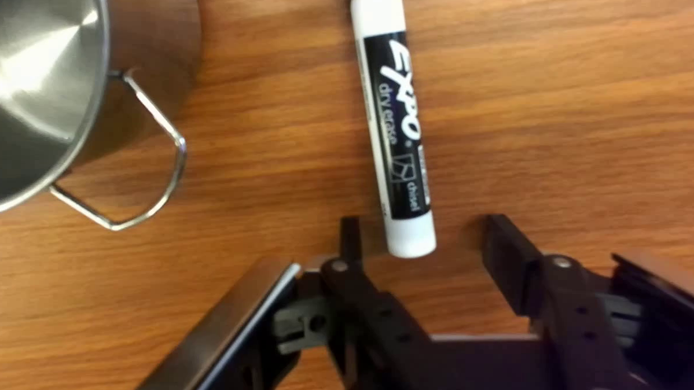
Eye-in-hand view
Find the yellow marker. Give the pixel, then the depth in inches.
not in the image

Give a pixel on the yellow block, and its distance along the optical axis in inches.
not found

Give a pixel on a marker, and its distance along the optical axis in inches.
(397,129), 6.0 inches

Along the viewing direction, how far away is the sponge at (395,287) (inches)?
not visible

